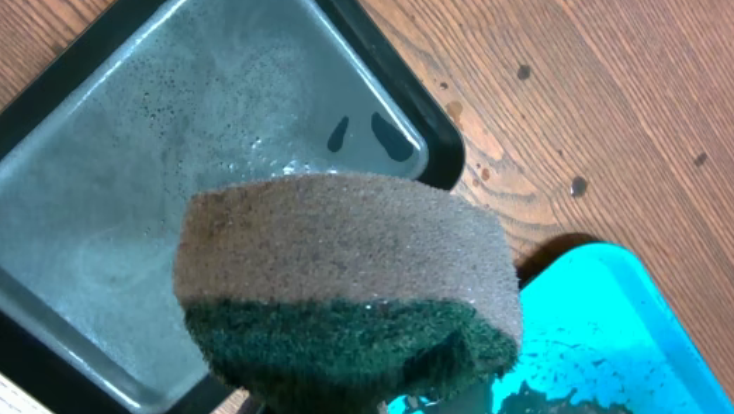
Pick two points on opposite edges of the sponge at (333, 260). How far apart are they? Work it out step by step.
Real size ≈ 3.8 cm
Opposite edges: (286, 178), (411, 394)
Size in pixels = √((411 − 286)² + (394 − 178)²) = 250 px
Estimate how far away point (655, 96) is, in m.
0.32
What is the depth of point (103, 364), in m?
0.28
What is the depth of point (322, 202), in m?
0.07
